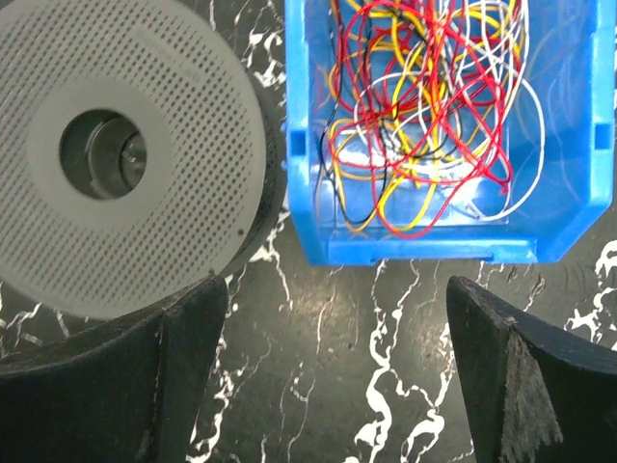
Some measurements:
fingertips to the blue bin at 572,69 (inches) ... 6
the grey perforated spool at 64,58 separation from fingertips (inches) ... 9
